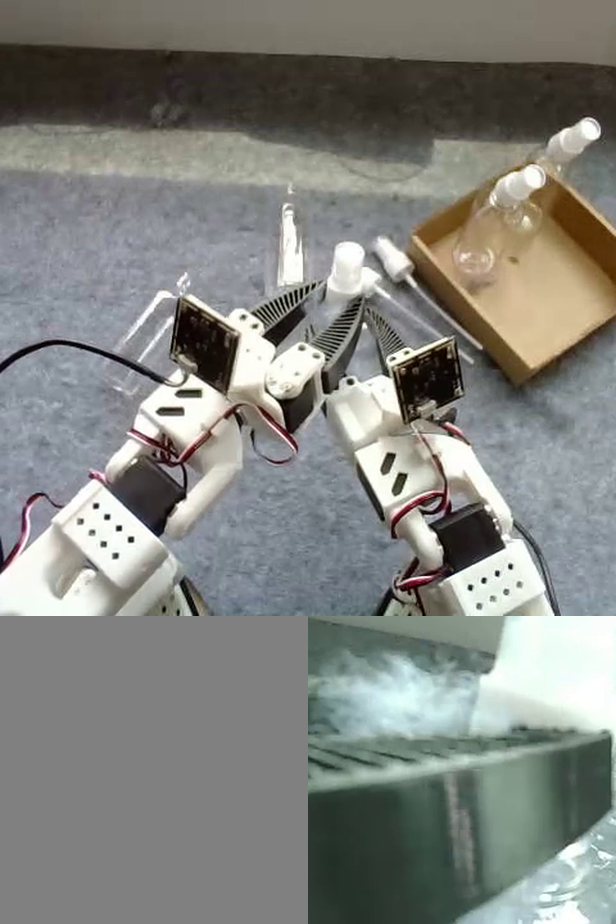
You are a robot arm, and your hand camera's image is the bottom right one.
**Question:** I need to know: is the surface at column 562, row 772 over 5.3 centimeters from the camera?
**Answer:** Yes.

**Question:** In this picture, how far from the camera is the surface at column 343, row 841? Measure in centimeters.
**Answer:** 4.9

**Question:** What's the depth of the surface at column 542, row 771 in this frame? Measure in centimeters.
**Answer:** 6.5

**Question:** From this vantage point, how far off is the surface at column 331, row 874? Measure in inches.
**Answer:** 1.9

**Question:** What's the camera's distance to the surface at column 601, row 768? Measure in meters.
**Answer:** 0.078

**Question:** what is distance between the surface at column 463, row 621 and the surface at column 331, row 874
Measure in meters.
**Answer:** 0.506

